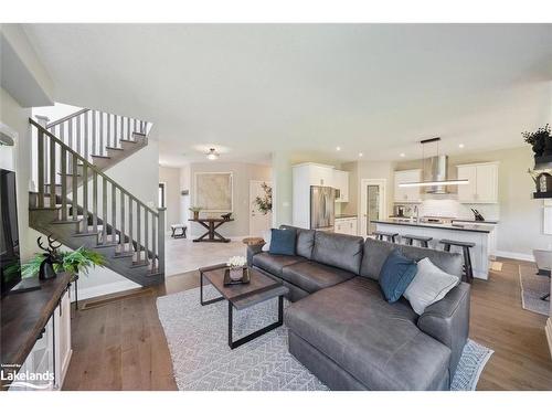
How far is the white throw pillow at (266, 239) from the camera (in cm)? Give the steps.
Opposite edges: (268, 229), (265, 251)
Physical size ≈ 39.0 cm
Size in pixels = √((268 − 265)² + (251 − 229)²) = 22 px
Focal length ≈ 220 px
Distance = focal length × physical size / size in pixels = 220 × 39.0 / 22 = 390.0 cm
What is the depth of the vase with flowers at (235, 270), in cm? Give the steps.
Opposite edges: (236, 255), (236, 281)
Physical size ≈ 28.4 cm
Size in pixels = 281 − 255 = 26 px
Distance = focal length × physical size / size in pixels = 220 × 28.4 / 26 = 240.3 cm
